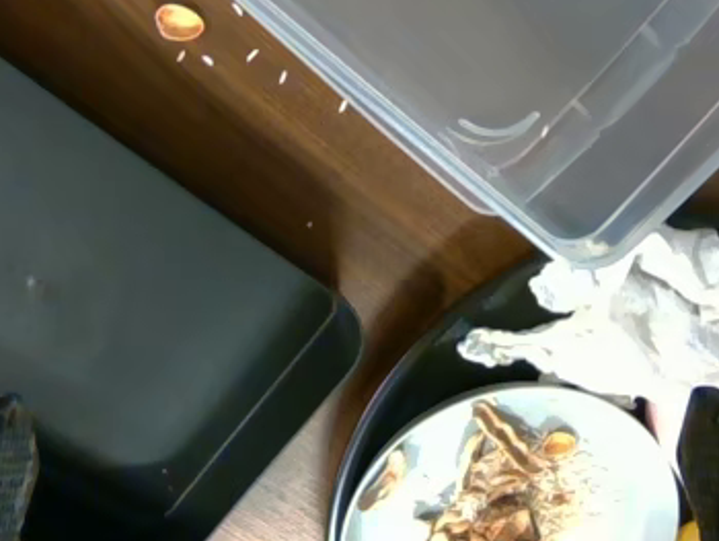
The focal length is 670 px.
Q: Under 61 cm from my fingertips to the plate at (629,498)?
A: Yes.
Q: Under 70 cm from my fingertips to the white tissue?
A: Yes.
